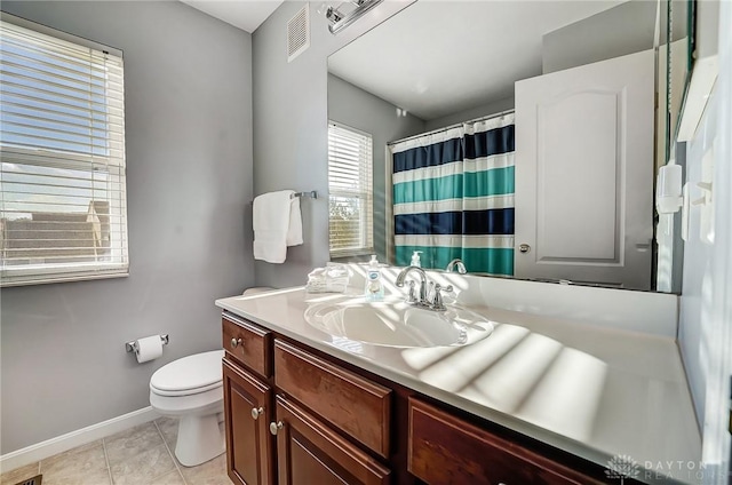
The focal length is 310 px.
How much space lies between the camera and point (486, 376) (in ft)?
1.93

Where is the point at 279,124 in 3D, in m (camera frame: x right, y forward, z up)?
(-0.56, 2.02, 0.76)

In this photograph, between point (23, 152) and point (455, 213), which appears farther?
point (23, 152)

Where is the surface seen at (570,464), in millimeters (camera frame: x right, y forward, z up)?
(287, 439, -312)

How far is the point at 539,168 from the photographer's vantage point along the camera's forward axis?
963 mm

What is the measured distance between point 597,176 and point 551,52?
0.40 metres

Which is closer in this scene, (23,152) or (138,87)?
(23,152)

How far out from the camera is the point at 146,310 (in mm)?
1832

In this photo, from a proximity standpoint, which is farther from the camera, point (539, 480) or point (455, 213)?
point (455, 213)

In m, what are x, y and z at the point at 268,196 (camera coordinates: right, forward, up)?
(-0.61, 1.94, 0.29)

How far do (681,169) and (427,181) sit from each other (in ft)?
2.42

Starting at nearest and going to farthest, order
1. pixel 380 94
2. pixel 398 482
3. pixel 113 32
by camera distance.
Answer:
1. pixel 398 482
2. pixel 380 94
3. pixel 113 32

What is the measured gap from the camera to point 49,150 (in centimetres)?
153

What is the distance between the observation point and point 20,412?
58.8 inches

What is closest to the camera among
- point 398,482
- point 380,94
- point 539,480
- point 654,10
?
point 539,480

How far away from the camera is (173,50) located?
6.24ft

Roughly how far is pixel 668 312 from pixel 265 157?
2130 millimetres

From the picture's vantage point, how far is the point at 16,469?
4.83 ft

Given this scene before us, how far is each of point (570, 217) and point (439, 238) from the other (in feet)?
1.43

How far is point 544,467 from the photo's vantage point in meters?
0.45

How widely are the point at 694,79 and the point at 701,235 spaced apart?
22cm

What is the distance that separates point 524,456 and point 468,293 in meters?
0.68

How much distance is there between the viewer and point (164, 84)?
1.87m
